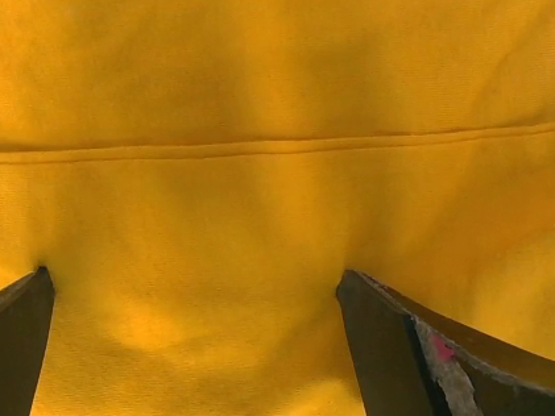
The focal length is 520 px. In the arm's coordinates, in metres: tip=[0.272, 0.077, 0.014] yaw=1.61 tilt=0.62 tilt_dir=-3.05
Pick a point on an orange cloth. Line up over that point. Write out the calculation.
Orange cloth: at (203, 105)
Going straight down, the gripper lands at: (196, 282)
Gap right in the picture ≈ 0.002 m
Gap up in the picture ≈ 0.050 m
Picture right, in the arm's axes = (cos(yaw), sin(yaw)) = (cos(1.61), sin(1.61)) = (-0.039, 0.999)
Picture up, in the arm's axes = (-sin(yaw), cos(yaw)) = (-0.999, -0.039)
Move = gap right * picture right + gap up * picture up = 0.002 * (-0.039, 0.999) + 0.050 * (-0.999, -0.039) = (-0.050, 0.000) m
Goal = tip + move = (0.272, 0.077) + (-0.050, 0.000) = (0.222, 0.077) m
Distance to move = sqrt((-0.050)^2 + 0.000^2) = 0.050 m
Already lined up (within 0.02 m)? 0.050 >= 0.02, so no
